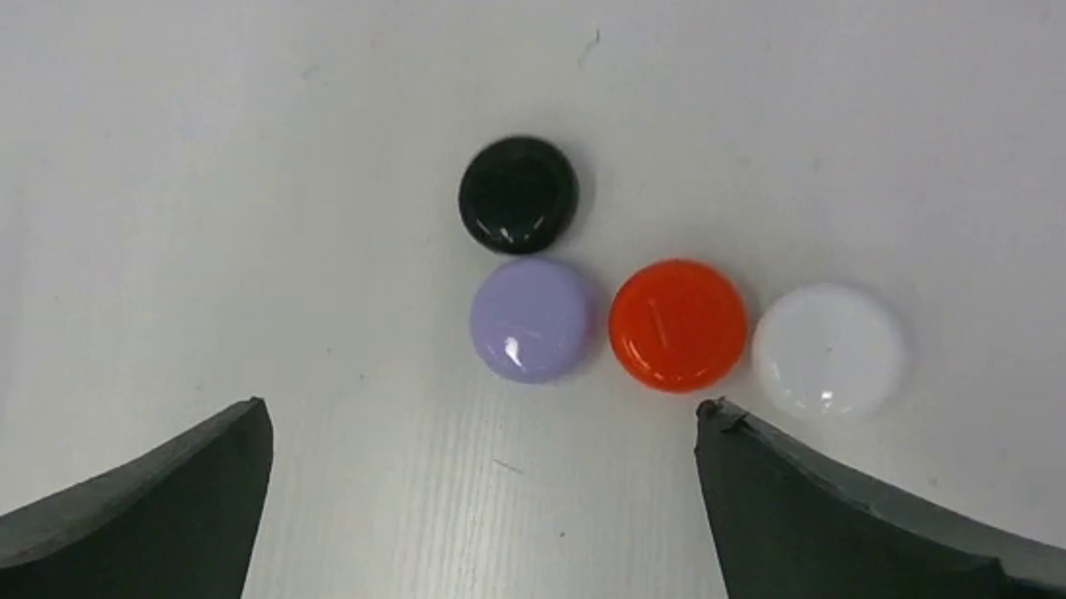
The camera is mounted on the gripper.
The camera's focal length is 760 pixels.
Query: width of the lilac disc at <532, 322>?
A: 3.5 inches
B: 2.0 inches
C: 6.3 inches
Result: B
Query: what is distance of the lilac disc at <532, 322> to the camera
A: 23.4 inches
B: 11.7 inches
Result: B
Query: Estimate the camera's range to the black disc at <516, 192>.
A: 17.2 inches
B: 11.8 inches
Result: B
